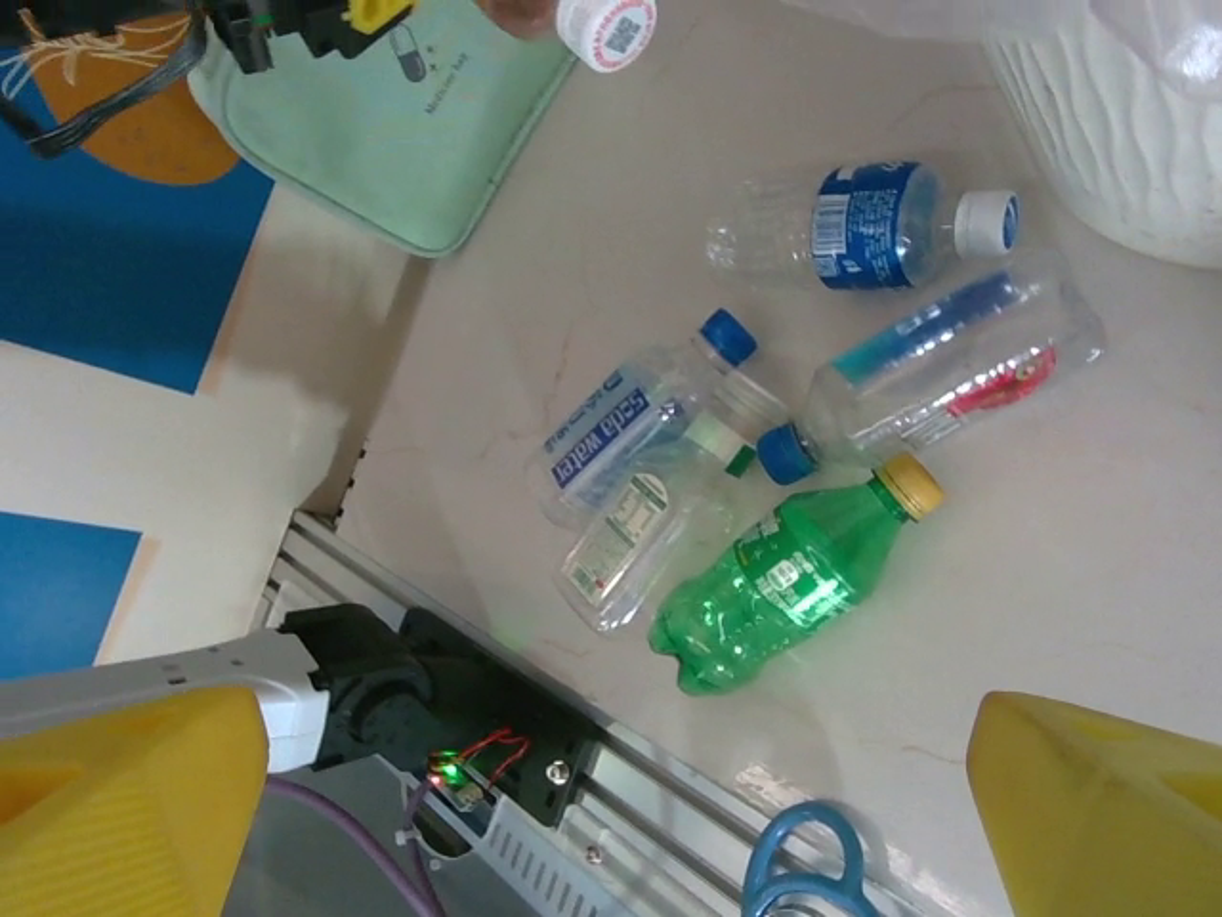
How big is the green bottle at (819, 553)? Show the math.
Real span ≈ 14.9 cm
Endpoints: (676, 654), (929, 476)
Span in pixels = sqrt((929 - 676)^2 + (654 - 476)^2) = 309 px
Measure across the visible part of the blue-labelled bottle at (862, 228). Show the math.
Real span ≈ 6.3 cm
Endpoints: (859, 165), (866, 289)
Span in pixels = sqrt((866 - 859)^2 + (289 - 165)^2) = 124 px
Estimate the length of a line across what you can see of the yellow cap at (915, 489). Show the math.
Real span ≈ 2.9 cm
Endpoints: (891, 461), (933, 510)
Span in pixels = sqrt((933 - 891)^2 + (510 - 461)^2) = 65 px
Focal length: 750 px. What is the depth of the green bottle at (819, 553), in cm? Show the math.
Distance from the camera = focal length * real span / span in pixels = 750 * 14.9 / 309 = 36.2 cm
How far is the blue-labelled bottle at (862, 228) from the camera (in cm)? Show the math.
Distance from the camera = focal length * real span / span in pixels = 750 * 6.3 / 124 = 38.1 cm
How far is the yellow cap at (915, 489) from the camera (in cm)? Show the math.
Distance from the camera = focal length * real span / span in pixels = 750 * 2.9 / 65 = 33.5 cm
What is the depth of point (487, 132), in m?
0.613
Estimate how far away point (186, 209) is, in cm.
58.8
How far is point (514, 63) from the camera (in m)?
0.593
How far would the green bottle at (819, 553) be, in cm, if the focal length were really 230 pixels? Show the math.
Distance from the camera = focal length * real span / span in pixels = 230 * 14.9 / 309 = 11.1 cm
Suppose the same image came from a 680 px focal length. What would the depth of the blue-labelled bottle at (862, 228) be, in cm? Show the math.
Distance from the camera = focal length * real span / span in pixels = 680 * 6.3 / 124 = 34.5 cm
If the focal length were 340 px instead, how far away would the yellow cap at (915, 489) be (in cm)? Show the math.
Distance from the camera = focal length * real span / span in pixels = 340 * 2.9 / 65 = 15.2 cm
